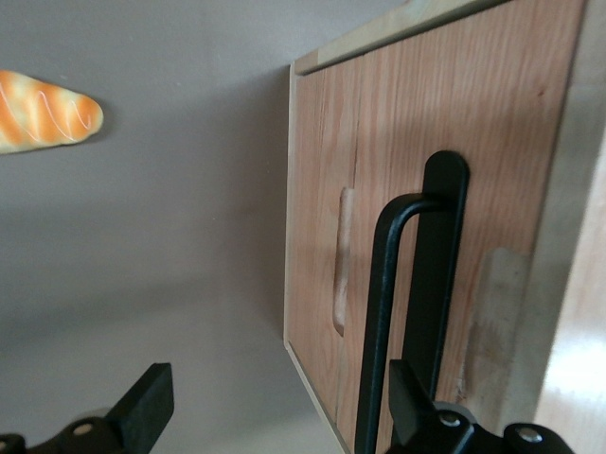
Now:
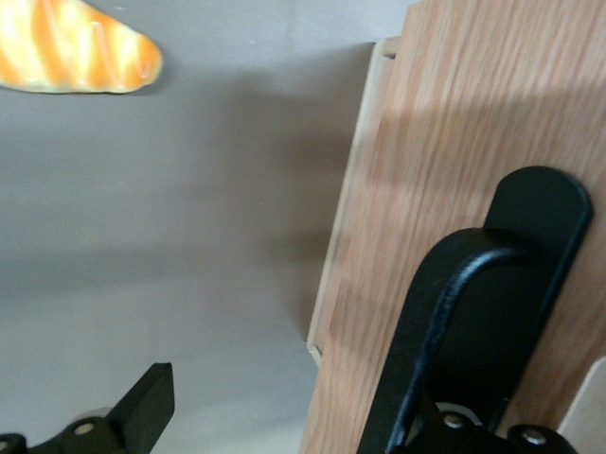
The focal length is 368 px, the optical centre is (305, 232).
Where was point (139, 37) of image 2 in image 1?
[79, 97]
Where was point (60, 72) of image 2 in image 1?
[19, 135]
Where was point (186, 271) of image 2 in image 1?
[157, 286]
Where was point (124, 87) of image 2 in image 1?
[73, 138]
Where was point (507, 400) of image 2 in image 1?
moved
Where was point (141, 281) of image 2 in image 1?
[119, 299]
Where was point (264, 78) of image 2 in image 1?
[195, 111]
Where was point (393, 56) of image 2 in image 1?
[304, 73]
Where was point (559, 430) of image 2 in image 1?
on the gripper
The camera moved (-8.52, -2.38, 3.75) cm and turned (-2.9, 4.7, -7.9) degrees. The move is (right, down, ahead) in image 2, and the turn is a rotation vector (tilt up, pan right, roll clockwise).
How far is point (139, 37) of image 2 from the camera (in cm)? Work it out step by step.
Match in image 1: (79, 97)
Lens distortion: small
With the camera's turn undone = (79, 97) rotated by (2.9, -4.7, 7.9) degrees = (54, 33)
Shift in x = 54 - 139 = -85 px
Pixels from centre = 54 - 305 = -251 px
Depth = (focal length * move right - pixels from centre * move ahead) / shift = (368 * (-8.52) - (-251) * 3.75) / (-85) = (-3135.36 - (-941.25)) / (-85) = -2194.11 / (-85) = 25.8 cm
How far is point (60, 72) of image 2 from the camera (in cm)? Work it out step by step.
Match in image 1: (19, 135)
Lens distortion: small
With the camera's turn undone = (19, 135) rotated by (2.9, -4.7, 7.9) degrees = (-19, 63)
Shift in x = -19 - 60 = -79 px
Pixels from centre = -19 - 305 = -324 px
Depth = (focal length * move right - pixels from centre * move ahead) / shift = (368 * (-8.52) - (-324) * 3.75) / (-79) = (-3135.36 - (-1215)) / (-79) = -1920.36 / (-79) = 24.3 cm
